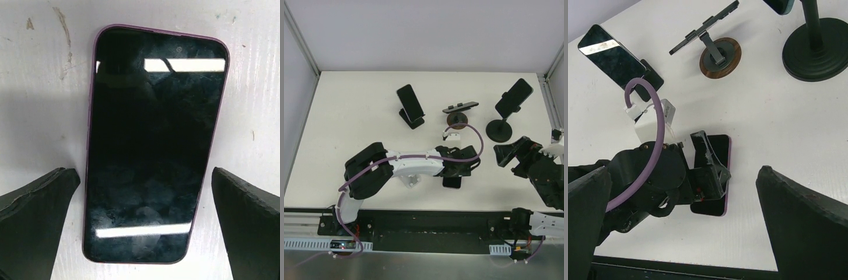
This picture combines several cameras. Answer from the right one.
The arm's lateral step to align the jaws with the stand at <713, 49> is 54 millimetres to the right.
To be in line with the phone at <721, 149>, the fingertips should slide 65 millimetres to the right.
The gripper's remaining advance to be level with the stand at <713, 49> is 373 millimetres.
